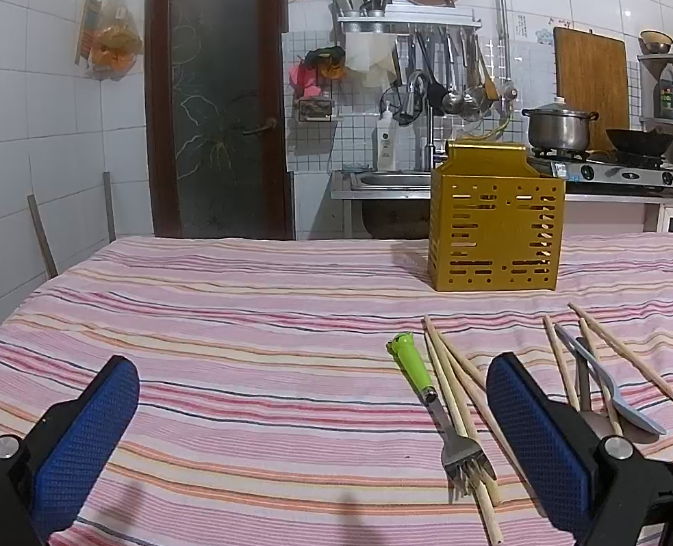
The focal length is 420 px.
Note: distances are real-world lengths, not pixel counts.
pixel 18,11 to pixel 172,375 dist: 1521 millimeters
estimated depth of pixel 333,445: 235 millimeters
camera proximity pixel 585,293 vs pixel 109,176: pixel 585,293
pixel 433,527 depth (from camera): 175 millimeters
